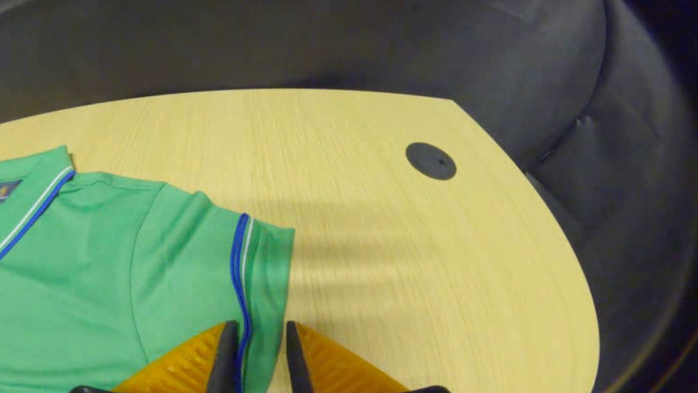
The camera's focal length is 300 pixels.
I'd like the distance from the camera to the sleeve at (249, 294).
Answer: 14.9 cm
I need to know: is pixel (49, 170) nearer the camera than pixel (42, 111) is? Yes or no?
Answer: yes
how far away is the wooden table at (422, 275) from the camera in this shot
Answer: 18.7 cm
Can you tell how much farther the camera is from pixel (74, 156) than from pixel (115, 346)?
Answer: 7.9 cm
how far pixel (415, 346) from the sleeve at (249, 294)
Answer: 10.5 cm
